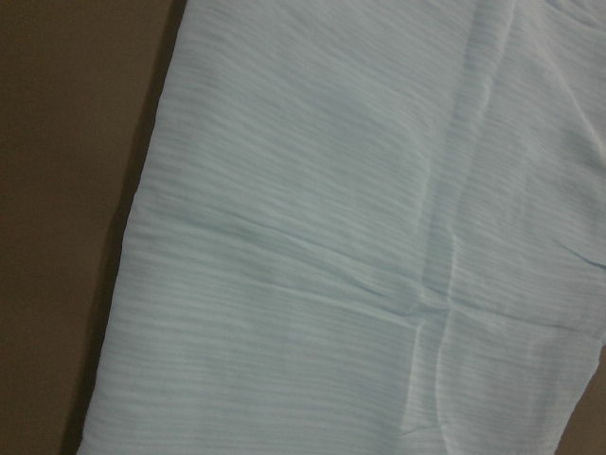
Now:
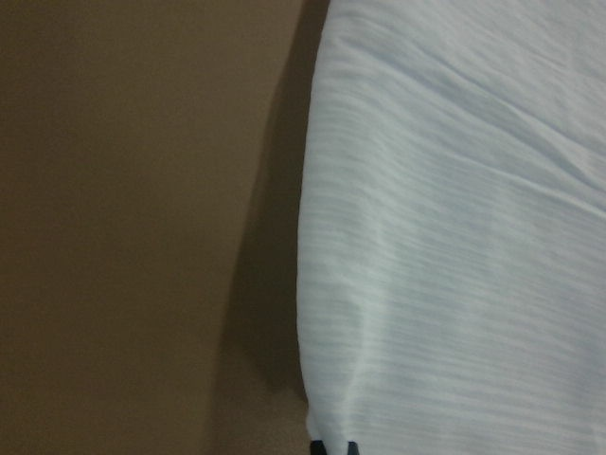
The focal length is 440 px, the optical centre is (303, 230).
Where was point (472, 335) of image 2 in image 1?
[276, 423]
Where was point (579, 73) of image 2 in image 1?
[360, 208]
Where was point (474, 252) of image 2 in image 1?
[275, 357]
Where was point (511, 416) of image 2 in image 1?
out of view
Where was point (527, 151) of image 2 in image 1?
[318, 273]
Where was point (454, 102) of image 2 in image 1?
[253, 243]
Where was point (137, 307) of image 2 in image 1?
out of view
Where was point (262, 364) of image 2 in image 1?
out of view
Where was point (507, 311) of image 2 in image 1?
[306, 400]
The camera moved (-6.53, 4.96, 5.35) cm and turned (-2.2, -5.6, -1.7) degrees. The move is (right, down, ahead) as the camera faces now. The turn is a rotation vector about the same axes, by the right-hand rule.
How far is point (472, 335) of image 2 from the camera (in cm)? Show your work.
Match in image 1: (276, 423)
Lens distortion: small
Corrected for the turn = (276, 423) rotated by (2.2, 5.6, 1.7) degrees = (314, 403)
Shift in x = 314 - 472 = -158 px
Pixels from centre = 314 - 303 = 11 px
Depth = (focal length * move right - pixels from centre * move ahead) / shift = (440 * (-6.53) - 11 * 5.35) / (-158) = (-2873.2 - 58.85) / (-158) = -2932.05 / (-158) = 18.6 cm
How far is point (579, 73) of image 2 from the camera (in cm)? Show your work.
Match in image 1: (360, 208)
Lens distortion: small
Corrected for the turn = (360, 208) rotated by (2.2, 5.6, 1.7) degrees = (406, 193)
Shift in x = 406 - 579 = -173 px
Pixels from centre = 406 - 303 = 103 px
Depth = (focal length * move right - pixels from centre * move ahead) / shift = (440 * (-6.53) - 103 * 5.35) / (-173) = (-2873.2 - 551.05) / (-173) = -3424.25 / (-173) = 19.8 cm
